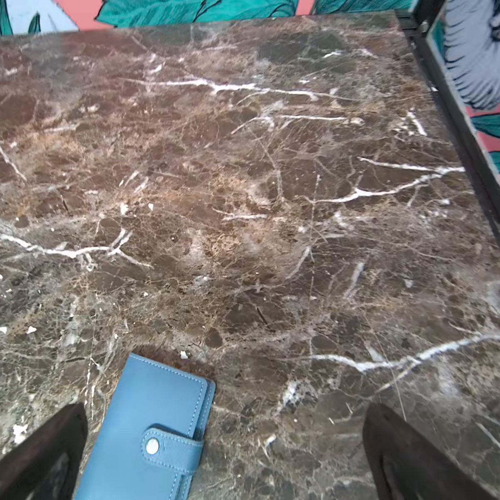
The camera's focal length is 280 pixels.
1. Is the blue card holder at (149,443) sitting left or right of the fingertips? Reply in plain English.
Relative to the end effector, the blue card holder falls on the left.
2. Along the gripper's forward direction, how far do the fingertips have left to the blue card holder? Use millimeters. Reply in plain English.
In the pointing direction, the distance still to close between the jaws and the blue card holder is 71 millimetres.
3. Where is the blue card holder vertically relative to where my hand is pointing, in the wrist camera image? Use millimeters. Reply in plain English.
To bring the jaws onto the blue card holder vertically in the wrist view, the gripper should travel 126 millimetres down.
